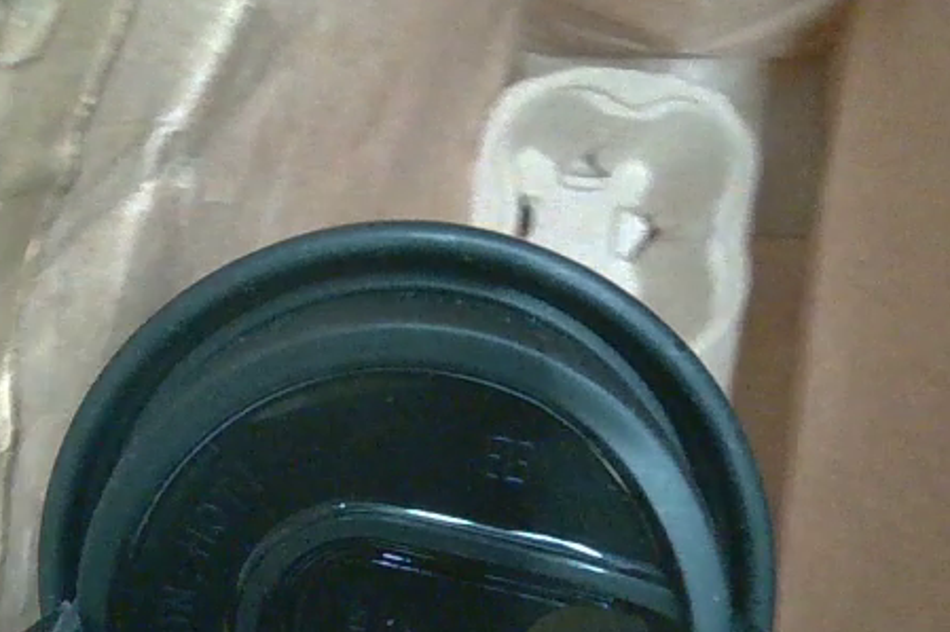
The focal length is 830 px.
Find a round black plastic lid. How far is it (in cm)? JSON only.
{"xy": [405, 535], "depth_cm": 8.4}
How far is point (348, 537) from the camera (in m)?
0.084
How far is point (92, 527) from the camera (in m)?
0.086
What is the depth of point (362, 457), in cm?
8.4
